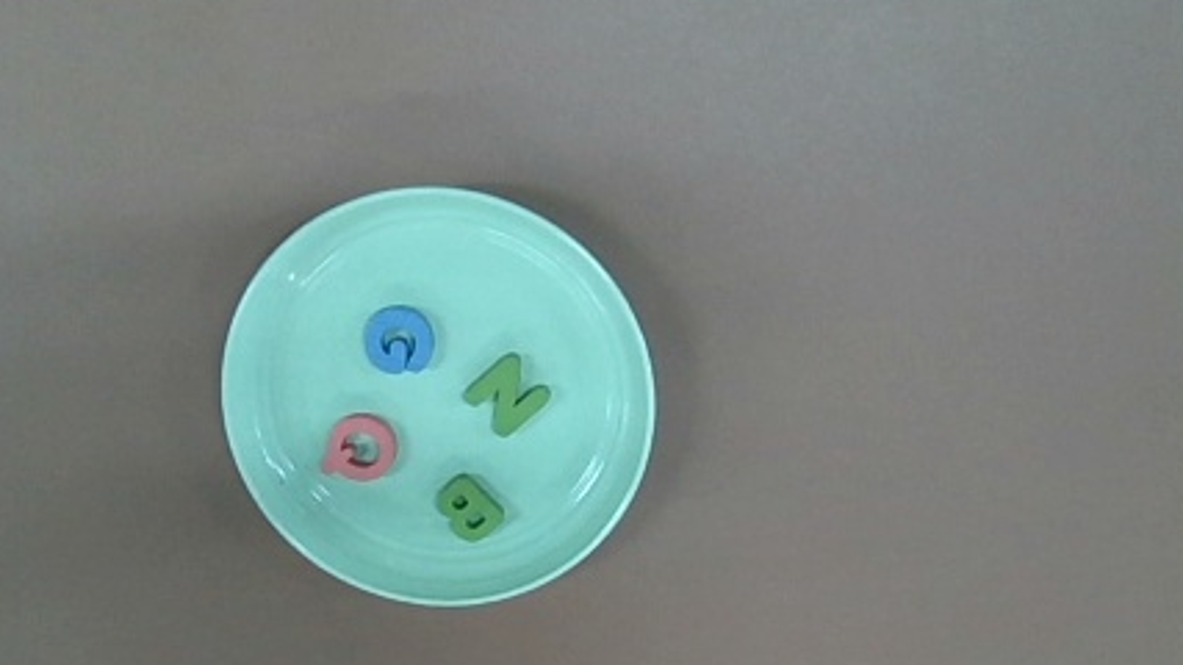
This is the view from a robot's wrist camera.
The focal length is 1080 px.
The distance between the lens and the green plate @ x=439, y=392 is 51 centimeters.
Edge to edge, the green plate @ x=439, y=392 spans 20 centimeters.
